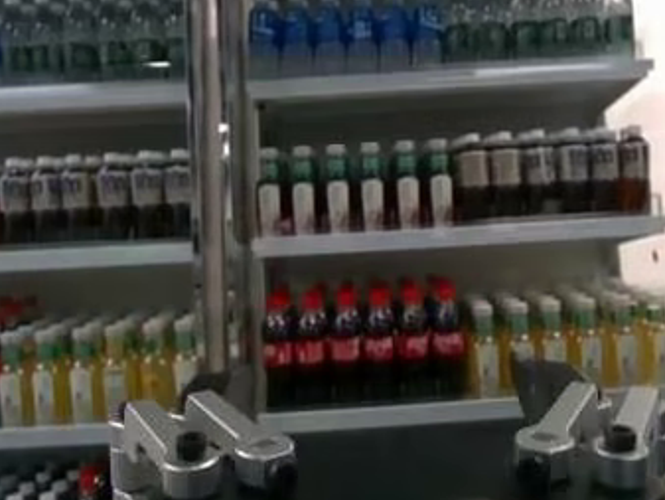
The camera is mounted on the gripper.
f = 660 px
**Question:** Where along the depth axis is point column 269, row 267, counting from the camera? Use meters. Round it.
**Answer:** Estimated at 1.61 m.

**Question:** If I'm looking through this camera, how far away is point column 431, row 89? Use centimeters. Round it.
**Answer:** The camera is 139 cm from point column 431, row 89.

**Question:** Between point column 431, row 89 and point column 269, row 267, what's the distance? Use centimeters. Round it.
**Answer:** My estimate is 57 cm.

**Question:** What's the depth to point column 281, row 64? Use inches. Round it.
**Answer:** Roughly 57 in from the viewpoint.

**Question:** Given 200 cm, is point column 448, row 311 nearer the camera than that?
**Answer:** yes

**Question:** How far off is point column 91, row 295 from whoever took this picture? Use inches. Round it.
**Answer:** Approximately 67 in.

